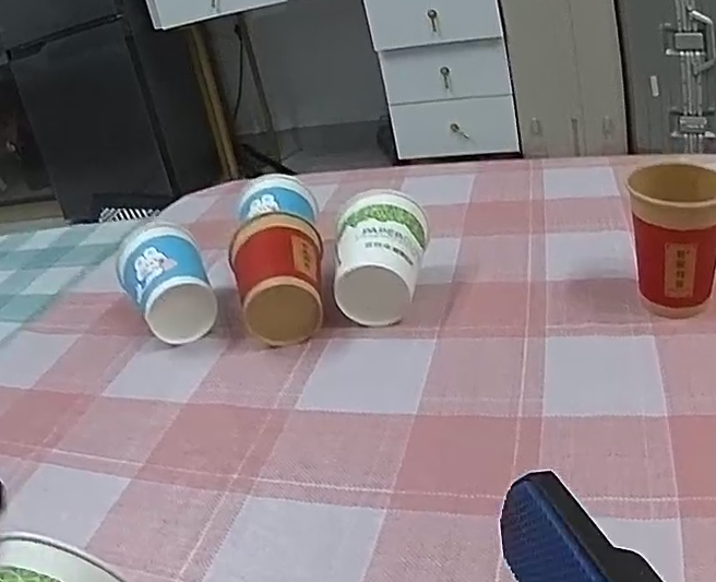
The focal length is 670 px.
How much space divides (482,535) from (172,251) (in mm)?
327

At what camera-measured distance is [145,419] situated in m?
0.422

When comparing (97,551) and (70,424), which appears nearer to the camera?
(97,551)

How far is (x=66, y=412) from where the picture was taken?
1.448 ft

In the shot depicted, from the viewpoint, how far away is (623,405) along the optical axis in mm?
363

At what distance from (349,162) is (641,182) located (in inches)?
74.61

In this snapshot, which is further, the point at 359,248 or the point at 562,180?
the point at 562,180

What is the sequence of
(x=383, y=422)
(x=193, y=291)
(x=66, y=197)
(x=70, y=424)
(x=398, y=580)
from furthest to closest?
(x=66, y=197)
(x=193, y=291)
(x=70, y=424)
(x=383, y=422)
(x=398, y=580)

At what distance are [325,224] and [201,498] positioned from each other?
35.0 cm

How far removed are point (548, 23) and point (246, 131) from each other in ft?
4.151

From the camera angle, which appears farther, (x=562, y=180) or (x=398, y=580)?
(x=562, y=180)

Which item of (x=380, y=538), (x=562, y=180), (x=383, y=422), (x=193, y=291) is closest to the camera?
(x=380, y=538)

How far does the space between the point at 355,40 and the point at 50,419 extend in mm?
2057

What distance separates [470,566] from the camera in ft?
0.942

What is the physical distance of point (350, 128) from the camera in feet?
7.907

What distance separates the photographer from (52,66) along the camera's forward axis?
1.957 metres

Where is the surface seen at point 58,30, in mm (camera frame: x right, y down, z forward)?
(-933, -854, 1887)

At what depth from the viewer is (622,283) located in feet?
1.552

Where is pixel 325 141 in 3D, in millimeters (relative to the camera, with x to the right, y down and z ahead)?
(-110, -552, 2448)

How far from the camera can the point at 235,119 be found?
2421 millimetres

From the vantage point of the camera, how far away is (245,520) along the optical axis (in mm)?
334

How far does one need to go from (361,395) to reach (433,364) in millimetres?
52

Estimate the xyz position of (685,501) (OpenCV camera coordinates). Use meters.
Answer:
(0.166, 0.101, 0.292)
